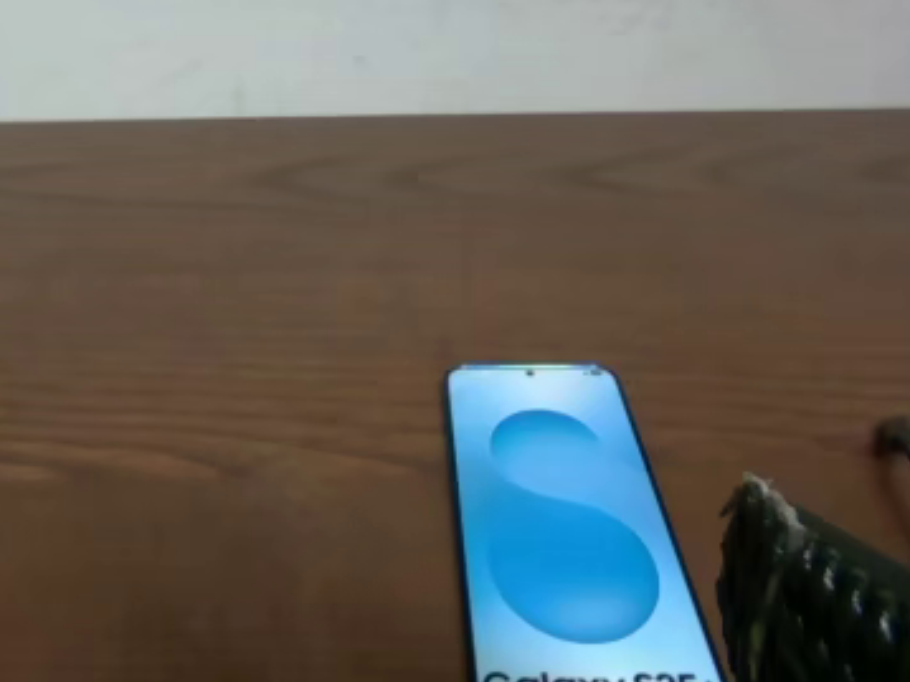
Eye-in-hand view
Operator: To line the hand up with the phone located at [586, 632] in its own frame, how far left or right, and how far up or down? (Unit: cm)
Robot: right by 7.8 centimeters and down by 15.2 centimeters
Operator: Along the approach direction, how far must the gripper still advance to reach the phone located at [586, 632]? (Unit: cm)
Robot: 11.0 centimeters
